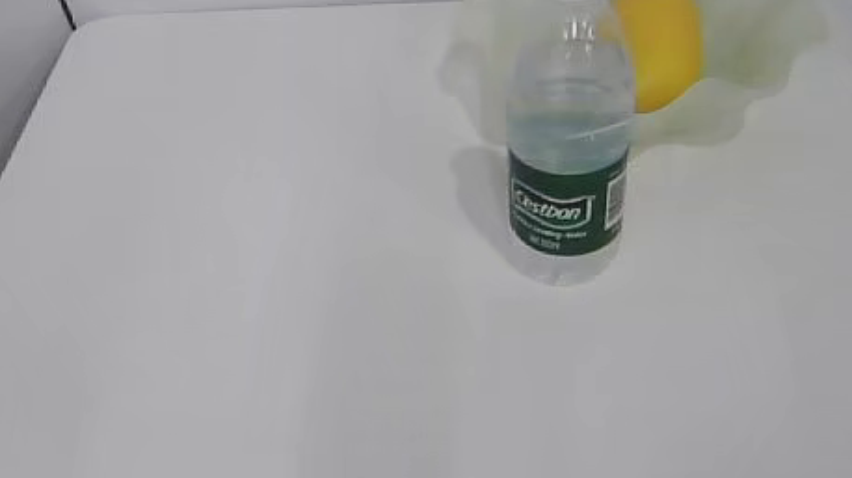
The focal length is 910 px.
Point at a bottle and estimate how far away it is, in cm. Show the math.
Pixel: (573, 99)
Edges: (508, 105), (635, 105)
Span in pixels = 635 - 508 = 127 px
Real span ≈ 5.6 cm
Distance from the camera = focal length * real span / span in pixels = 910 * 5.6 / 127 = 40.1 cm
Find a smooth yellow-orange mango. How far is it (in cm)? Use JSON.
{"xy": [659, 12], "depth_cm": 53.4}
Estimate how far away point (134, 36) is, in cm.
64.8
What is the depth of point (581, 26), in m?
0.38
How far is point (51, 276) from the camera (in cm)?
49.3
